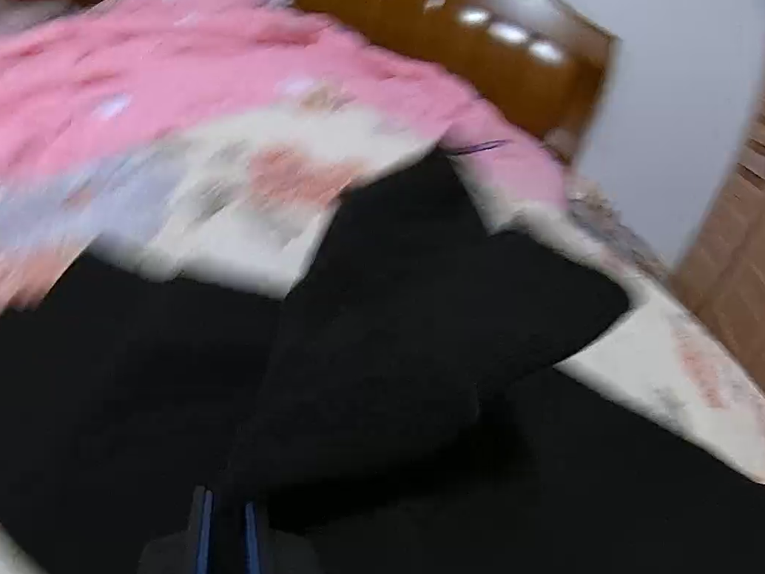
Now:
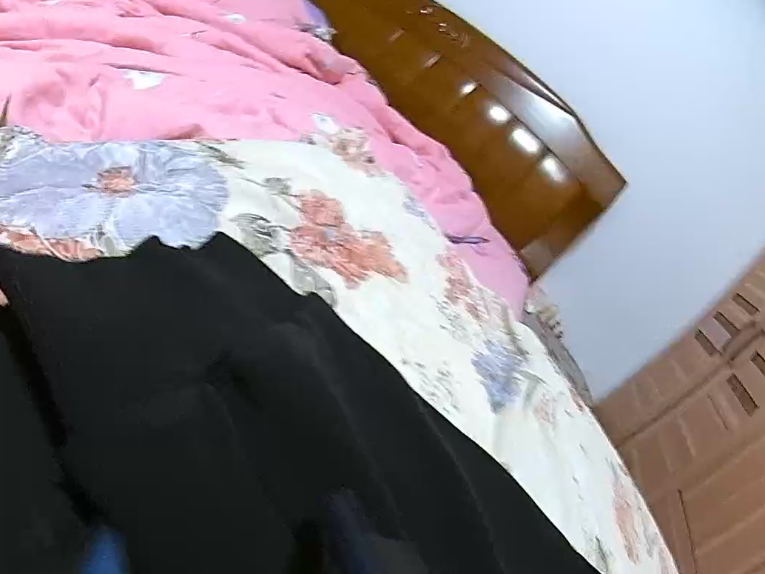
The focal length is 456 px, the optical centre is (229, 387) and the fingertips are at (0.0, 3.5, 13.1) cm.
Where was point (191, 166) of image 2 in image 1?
[140, 163]
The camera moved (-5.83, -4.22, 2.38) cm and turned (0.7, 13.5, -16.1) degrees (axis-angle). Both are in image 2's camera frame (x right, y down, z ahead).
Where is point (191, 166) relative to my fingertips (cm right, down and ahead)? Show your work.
Same point in image 1: (140, 163)
Lens distortion: noticeable, but triangulation still works here
With the camera's turn undone = (140, 163) rotated by (-0.7, -13.5, 16.1) degrees = (95, 125)
Disparity in x = 95 - 191 = -96 px
Pixels from centre = 95 - 229 = -134 px
Depth = (focal length * move right - pixels from centre * move ahead) / disparity = (456 * (-5.83) - (-134) * 2.38) / (-96) = (-2658.48 - (-318.92)) / (-96) = -2339.56 / (-96) = 24.4 cm
Right of the camera: about -2.2 cm
Down from the camera: about -12.9 cm
Offset = (right, down, depth) - fingertips = (-2.2, -12.9, 24.4) - (0.0, 3.5, 13.1) = (-2.2, -16.4, 11.3) cm
Would closing now pinch that exact spot? no
